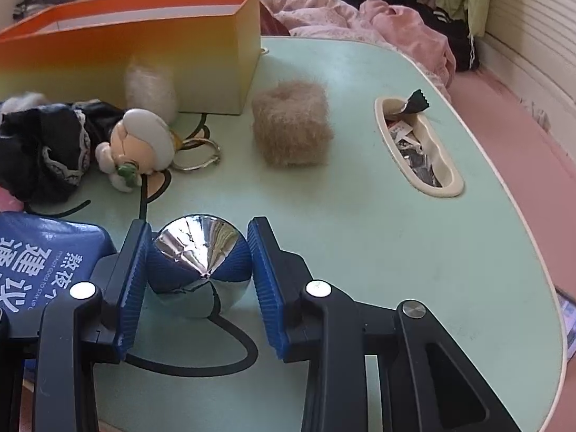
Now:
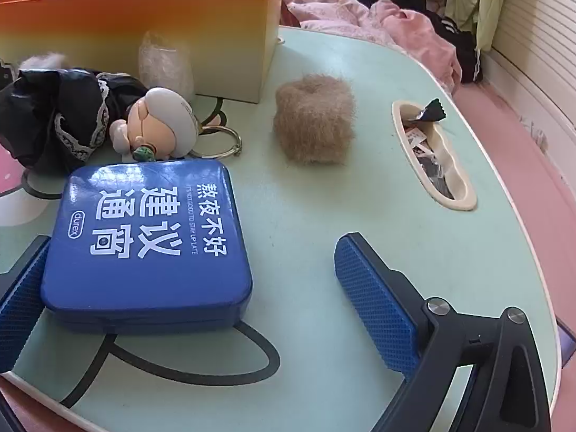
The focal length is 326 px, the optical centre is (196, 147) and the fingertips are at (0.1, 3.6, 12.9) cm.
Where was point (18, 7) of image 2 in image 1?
[10, 45]
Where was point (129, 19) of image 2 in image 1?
[112, 47]
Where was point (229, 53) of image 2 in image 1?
[206, 70]
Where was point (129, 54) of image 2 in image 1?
[116, 81]
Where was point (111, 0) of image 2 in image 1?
[94, 31]
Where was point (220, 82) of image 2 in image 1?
[202, 99]
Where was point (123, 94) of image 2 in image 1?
[100, 118]
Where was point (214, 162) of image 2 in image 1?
[193, 173]
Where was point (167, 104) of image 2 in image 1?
[143, 123]
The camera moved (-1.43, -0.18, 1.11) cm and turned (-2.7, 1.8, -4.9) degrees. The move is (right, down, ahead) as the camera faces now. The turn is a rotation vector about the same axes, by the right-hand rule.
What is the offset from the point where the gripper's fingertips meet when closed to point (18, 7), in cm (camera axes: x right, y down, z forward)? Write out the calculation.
Match in image 1: (10, 45)
Lens distortion: too large to triangulate
Estimated depth ≈ 20.9 cm
Right of the camera ≈ -13.8 cm
Down from the camera ≈ -10.9 cm
Offset = (right, down, depth) − fingertips = (-13.8, -10.9, 20.9) − (0.1, 3.6, 12.9) = (-13.9, -14.5, 8.0) cm
Would the fingertips close on that exact spot? no
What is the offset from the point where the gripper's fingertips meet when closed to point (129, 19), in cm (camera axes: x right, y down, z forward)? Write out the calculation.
Match in image 1: (112, 47)
Lens distortion: small
Without the rotation = (112, 47) rotated by (2.7, -1.8, 4.9) degrees = (109, 22)
Disparity in x = 109 − 129 = -20 px
Pixels from centre = 109 − 196 = -87 px
Depth = (focal length × move right − pixels from centre × move ahead) / disparity = (326 × (-1.43) − (-87) × 1.11) / (-20) = (-466.18 − (-96.57)) / (-20) = -369.61 / (-20) = 18.5 cm
Right of the camera ≈ -4.1 cm
Down from the camera ≈ -7.8 cm
Offset = (right, down, depth) − fingertips = (-4.1, -7.8, 18.5) − (0.1, 3.6, 12.9) = (-4.2, -11.4, 5.6) cm
Would the fingertips close on that exact spot? no
